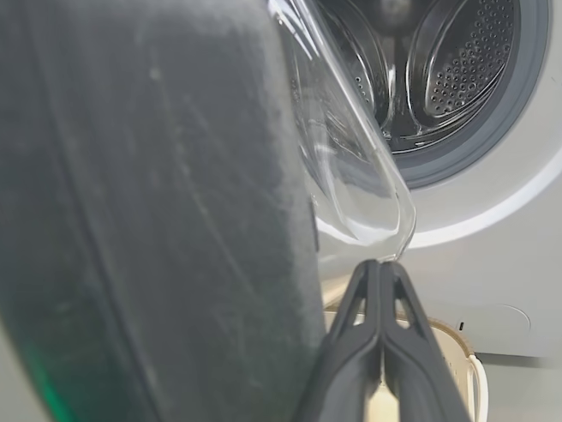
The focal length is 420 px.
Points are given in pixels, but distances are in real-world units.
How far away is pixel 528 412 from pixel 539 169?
36.3cm

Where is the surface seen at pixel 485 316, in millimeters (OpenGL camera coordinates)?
(290, -154, -552)

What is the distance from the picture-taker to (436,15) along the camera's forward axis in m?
0.636

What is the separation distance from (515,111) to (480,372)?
0.294 meters

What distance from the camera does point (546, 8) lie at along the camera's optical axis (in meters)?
0.358

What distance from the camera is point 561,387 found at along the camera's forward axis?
556 mm

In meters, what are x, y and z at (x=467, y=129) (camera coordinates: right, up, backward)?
(0.209, 0.094, -0.448)

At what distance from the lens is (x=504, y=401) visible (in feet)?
1.811

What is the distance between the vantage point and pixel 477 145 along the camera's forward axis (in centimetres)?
44.3

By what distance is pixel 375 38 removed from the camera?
685 mm

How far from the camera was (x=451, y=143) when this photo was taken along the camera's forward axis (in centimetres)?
45.9

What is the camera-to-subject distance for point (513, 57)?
1.277 ft

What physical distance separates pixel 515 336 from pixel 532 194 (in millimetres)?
249

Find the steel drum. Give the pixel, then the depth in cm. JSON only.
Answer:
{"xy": [424, 26], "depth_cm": 64.6}
